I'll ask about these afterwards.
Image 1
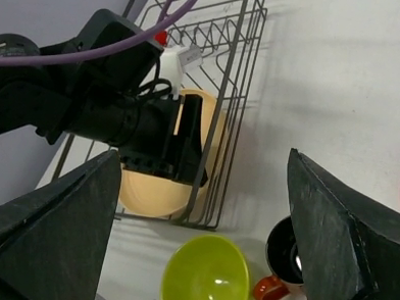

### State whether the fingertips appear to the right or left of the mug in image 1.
Left.

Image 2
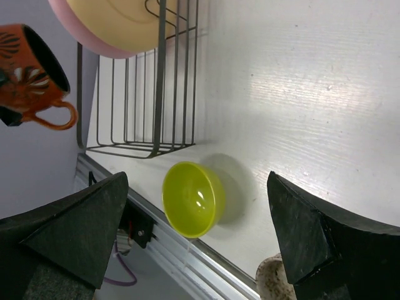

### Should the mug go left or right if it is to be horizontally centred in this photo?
Right.

